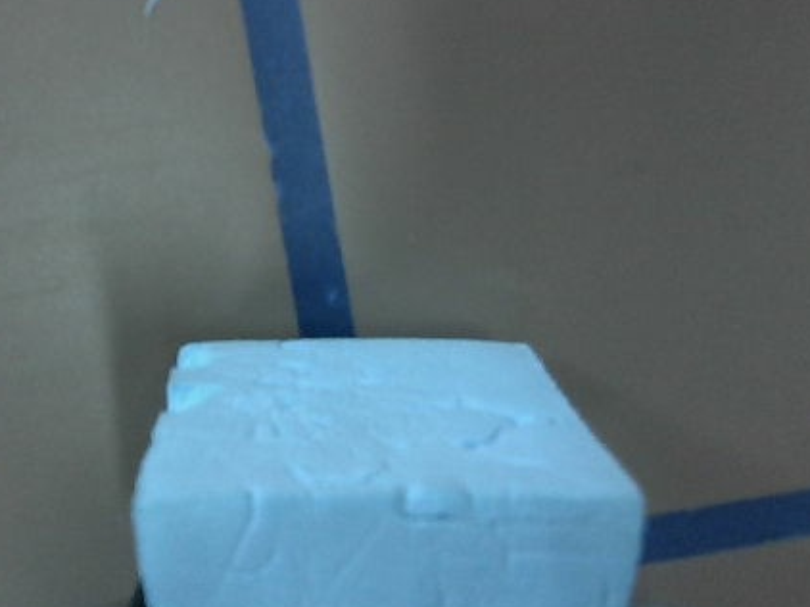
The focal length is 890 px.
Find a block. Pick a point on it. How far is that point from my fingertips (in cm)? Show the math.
Where the fingertips would meet: at (358, 555), depth: about 16.0 cm
Block: at (375, 515), depth: about 10.6 cm
Forward = object depth - fingertip depth = 10.6 - 16.0 = -5.4 cm
Right of the fingertips: about -0.2 cm
Down from the fingertips: about -2.4 cm
Distance = sqrt(forward^2 + right^2 + down^2) = sqrt((-5.4)^2 + (-0.2)^2 + (-2.4)^2) = 5.9 cm
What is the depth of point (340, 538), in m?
0.107
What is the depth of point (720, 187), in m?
0.166
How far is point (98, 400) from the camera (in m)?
0.173
